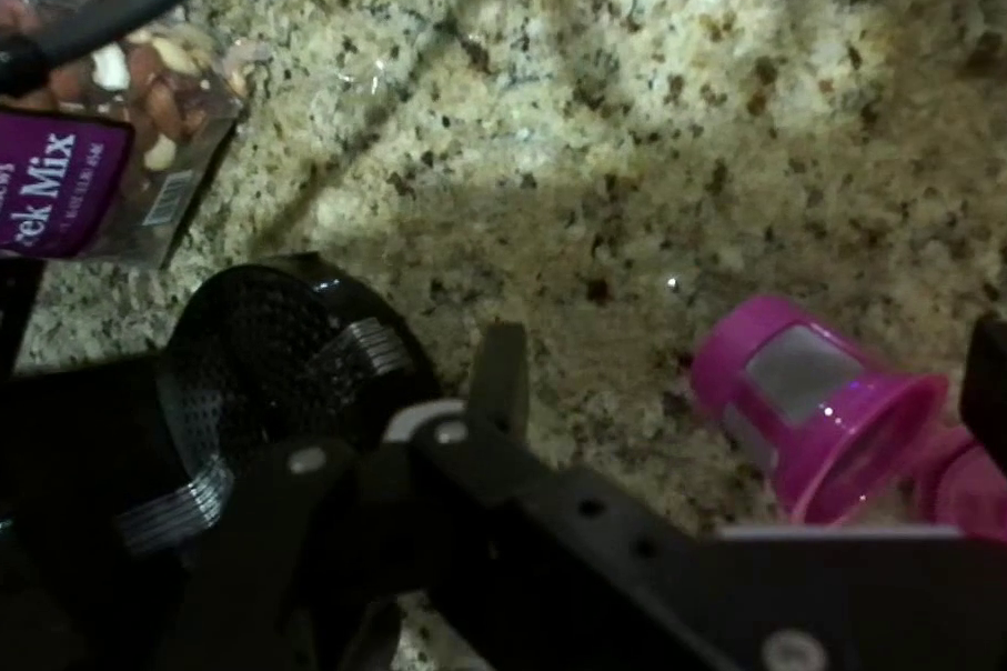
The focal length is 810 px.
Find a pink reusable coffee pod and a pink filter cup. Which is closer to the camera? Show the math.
Pink reusable coffee pod: pixel (827, 417), depth ≈ 17.5 cm
Pink filter cup: pixel (965, 494), depth ≈ 20.3 cm
Compare the depths: 17.5 < 20.3
Closer to the camera: pink reusable coffee pod
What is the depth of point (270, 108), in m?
0.311
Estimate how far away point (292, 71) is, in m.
0.302
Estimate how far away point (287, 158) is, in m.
0.312
